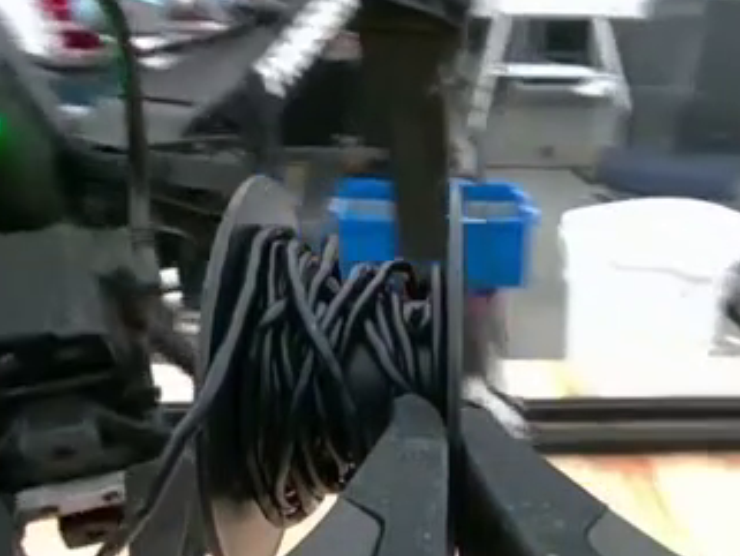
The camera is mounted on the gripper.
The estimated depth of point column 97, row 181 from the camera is 27.8 cm.
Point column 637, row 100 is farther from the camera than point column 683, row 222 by 116.9 cm.
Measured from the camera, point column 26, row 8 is 376.0 cm away.
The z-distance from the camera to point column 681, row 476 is 64.1 cm.
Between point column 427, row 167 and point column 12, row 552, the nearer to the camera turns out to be point column 12, row 552.
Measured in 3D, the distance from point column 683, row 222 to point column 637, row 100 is 133.6 cm.
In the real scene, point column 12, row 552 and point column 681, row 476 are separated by 57.5 cm, point to point.
